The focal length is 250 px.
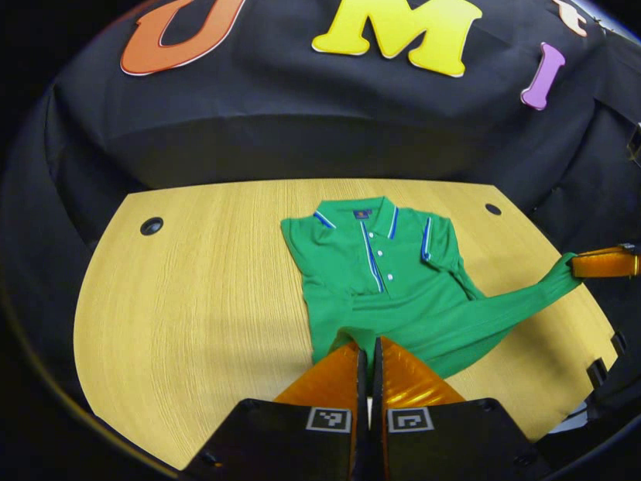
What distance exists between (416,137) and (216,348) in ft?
1.905

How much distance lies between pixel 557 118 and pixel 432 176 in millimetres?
519

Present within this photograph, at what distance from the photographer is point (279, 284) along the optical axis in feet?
1.099

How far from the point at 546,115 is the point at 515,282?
0.598 metres

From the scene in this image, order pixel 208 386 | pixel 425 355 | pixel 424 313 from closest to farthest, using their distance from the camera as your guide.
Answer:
pixel 425 355 < pixel 208 386 < pixel 424 313

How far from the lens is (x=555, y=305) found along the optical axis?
28.8 centimetres

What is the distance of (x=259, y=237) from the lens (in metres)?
0.402

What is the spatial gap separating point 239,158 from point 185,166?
0.421 ft

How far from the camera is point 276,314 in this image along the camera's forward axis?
0.301 metres

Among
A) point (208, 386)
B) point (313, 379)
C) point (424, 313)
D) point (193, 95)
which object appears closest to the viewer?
point (313, 379)

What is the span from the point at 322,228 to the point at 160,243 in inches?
11.72

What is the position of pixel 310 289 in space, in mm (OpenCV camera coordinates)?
(-14, 73, 322)

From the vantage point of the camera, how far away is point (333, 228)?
0.411m

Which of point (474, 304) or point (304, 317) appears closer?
point (474, 304)

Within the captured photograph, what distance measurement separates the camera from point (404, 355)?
111mm

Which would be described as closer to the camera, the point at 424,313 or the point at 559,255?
the point at 424,313

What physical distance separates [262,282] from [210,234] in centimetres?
15.0

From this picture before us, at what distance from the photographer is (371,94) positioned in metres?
0.395

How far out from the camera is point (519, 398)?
0.594ft

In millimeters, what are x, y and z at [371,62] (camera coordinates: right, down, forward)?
(69, -375, 339)

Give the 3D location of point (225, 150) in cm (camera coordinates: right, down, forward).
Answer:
(-20.3, -20.4, 45.4)

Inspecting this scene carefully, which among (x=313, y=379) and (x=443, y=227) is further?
(x=443, y=227)

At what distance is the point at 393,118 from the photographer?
1.452 feet
